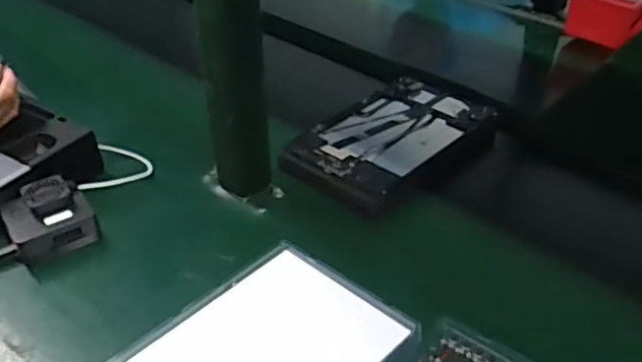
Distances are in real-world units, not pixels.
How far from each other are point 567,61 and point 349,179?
0.604 meters

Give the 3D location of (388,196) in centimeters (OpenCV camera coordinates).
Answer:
(7.2, 1.7, 67.9)

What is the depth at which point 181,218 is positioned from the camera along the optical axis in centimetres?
67.4

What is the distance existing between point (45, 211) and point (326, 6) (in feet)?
4.972

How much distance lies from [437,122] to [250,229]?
289 millimetres

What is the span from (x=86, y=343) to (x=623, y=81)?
3.459ft

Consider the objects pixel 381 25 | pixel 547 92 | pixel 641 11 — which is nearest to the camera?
pixel 641 11

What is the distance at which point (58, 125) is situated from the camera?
71.8 cm

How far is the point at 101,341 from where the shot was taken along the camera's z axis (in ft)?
1.792

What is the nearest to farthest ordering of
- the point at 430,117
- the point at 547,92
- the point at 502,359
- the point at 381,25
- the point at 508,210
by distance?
the point at 502,359 < the point at 430,117 < the point at 547,92 < the point at 508,210 < the point at 381,25

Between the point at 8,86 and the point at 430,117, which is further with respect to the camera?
the point at 430,117

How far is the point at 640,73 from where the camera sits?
116.7 cm

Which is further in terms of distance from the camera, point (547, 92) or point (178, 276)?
point (547, 92)

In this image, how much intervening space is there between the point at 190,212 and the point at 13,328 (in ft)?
0.668

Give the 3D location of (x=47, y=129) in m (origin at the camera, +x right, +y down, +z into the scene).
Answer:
(-0.301, -0.056, 0.715)

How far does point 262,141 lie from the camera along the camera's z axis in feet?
2.186

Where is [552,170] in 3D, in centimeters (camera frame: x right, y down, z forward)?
(47.9, -2.0, 132.2)

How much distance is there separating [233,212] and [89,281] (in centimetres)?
15.8

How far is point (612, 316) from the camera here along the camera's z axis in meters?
0.631

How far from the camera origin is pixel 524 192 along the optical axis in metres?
1.370

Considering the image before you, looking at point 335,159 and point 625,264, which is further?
point 625,264

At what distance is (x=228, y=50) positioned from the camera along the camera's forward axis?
1.967 ft

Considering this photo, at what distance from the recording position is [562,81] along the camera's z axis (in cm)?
113.1
